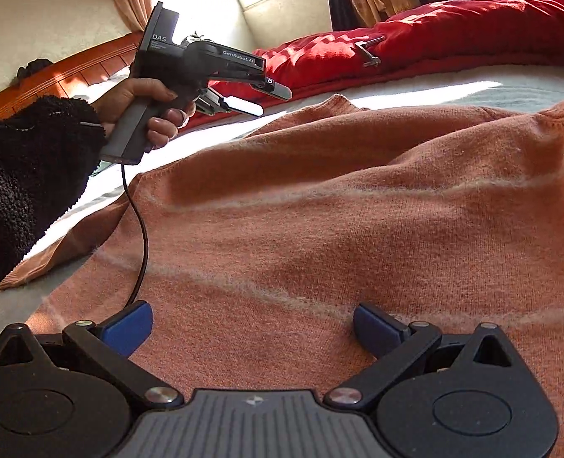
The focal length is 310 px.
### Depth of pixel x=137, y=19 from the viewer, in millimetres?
1301 millimetres

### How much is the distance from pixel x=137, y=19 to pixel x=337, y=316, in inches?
72.9 inches

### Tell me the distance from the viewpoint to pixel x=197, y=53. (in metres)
0.268 metres

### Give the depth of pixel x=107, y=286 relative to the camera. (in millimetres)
253 millimetres

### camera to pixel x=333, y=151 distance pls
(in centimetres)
27.3 centimetres

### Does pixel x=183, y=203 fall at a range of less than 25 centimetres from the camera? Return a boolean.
false

